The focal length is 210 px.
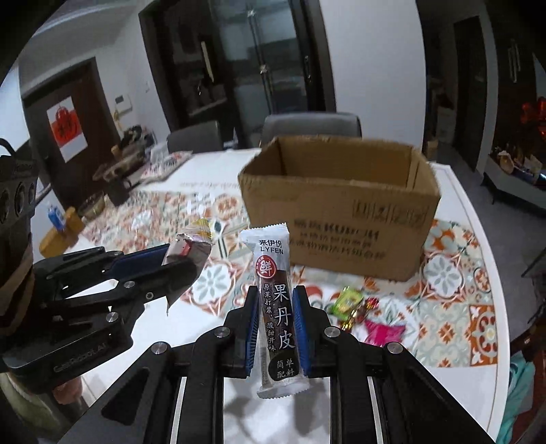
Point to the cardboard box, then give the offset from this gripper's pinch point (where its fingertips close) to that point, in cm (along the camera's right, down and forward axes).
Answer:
[341, 208], offset (6.8, -6.4, 8.5)

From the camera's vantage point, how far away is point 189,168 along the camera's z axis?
744mm

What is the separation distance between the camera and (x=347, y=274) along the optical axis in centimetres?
29.6

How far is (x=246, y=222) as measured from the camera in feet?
1.401

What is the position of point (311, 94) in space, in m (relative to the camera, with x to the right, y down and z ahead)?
(0.241, -0.972, 1.209)

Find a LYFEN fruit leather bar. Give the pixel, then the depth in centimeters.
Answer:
(278,307), 10.1 centimeters

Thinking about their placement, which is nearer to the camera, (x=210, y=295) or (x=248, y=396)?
(x=248, y=396)

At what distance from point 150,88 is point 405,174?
88.60 inches

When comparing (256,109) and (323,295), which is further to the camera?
(256,109)

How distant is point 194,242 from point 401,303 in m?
0.268

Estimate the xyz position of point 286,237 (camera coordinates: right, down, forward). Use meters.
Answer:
(0.006, 0.001, 0.135)

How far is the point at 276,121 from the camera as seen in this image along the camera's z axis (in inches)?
27.64

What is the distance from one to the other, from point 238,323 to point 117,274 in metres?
0.101

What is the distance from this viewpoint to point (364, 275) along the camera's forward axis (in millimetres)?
281

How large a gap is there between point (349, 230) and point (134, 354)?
0.369 metres

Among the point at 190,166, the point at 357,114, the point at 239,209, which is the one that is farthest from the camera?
the point at 357,114

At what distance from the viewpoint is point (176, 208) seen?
53.0 cm

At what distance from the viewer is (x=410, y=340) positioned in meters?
0.202

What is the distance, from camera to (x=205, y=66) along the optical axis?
236.1 centimetres
